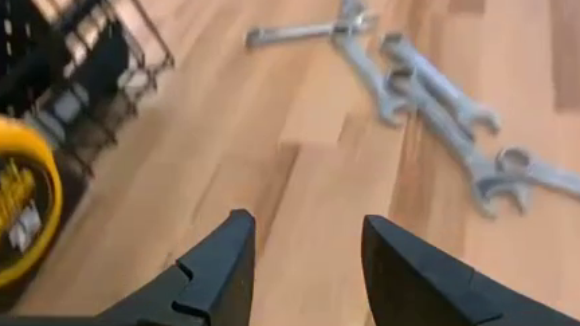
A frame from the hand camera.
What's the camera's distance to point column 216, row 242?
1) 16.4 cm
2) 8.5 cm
2
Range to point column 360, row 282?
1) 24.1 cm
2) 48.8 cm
1
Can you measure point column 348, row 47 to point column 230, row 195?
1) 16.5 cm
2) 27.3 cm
1
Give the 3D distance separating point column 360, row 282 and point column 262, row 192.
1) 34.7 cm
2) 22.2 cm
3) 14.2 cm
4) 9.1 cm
4
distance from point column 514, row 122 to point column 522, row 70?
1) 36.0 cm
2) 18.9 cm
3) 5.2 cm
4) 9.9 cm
3
